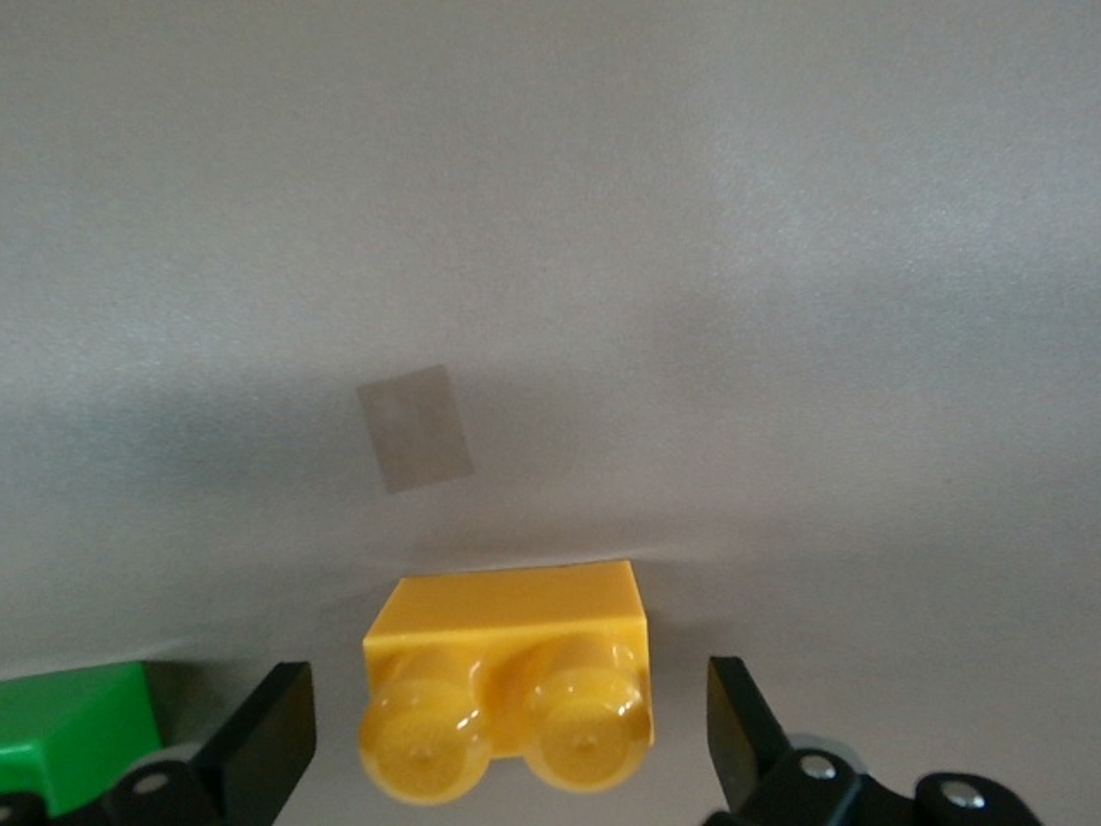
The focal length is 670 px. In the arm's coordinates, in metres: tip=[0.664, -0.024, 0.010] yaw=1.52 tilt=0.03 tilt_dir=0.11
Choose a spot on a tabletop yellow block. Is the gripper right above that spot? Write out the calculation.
Tabletop yellow block: pixel (511, 677)
Where the gripper would land: (514, 672)
Offset right in the picture ~ 0.002 m
Offset up in the picture ~ 0.009 m
Picture right, in the arm's axes = (cos(yaw), sin(yaw)) = (cos(1.52), sin(1.52)) = (0.051, 0.999)
Picture up, in the arm's axes = (-sin(yaw), cos(yaw)) = (-0.999, 0.051)
Move = offset right * picture right + offset up * picture up = 0.002 * (0.051, 0.999) + 0.009 * (-0.999, 0.051) = (-0.009, 0.002) m
Goal = tip + move = (0.664, -0.024) + (-0.009, 0.002) = (0.655, -0.022) m
Distance to move = sqrt((-0.009)**2 + 0.002**2) = 0.009 m
Lined up (within 0.02 m)? 0.009 < 0.02, so yes
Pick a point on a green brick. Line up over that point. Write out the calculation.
Green brick: pixel (74, 739)
Where the gripper would land: (514, 672)
Offset right in the picture ~ -0.102 m
Offset up in the picture ~ -0.009 m
Picture right, in the arm's axes = (cos(yaw), sin(yaw)) = (cos(1.52), sin(1.52)) = (0.051, 0.999)
Picture up, in the arm's axes = (-sin(yaw), cos(yaw)) = (-0.999, 0.051)
Move = offset right * picture right + offset up * picture up = -0.102 * (0.051, 0.999) + (-0.009) * (-0.999, 0.051) = (0.004, -0.102) m
Goal = tip + move = (0.664, -0.024) + (0.004, -0.102) = (0.668, -0.126) m
Distance to move = sqrt(0.004**2 + (-0.102)**2) = 0.102 m
Lined up before moving (within 0.02 m)? 0.102 >= 0.02, so no
